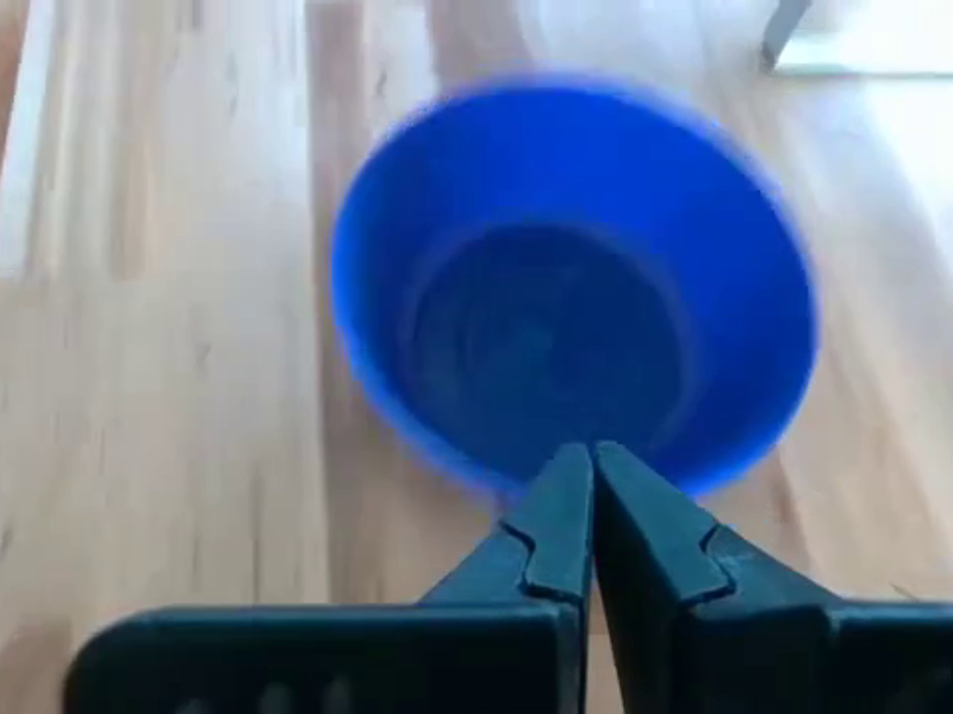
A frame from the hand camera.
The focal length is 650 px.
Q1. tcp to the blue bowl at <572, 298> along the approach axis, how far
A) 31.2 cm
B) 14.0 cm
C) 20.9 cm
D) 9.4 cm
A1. D

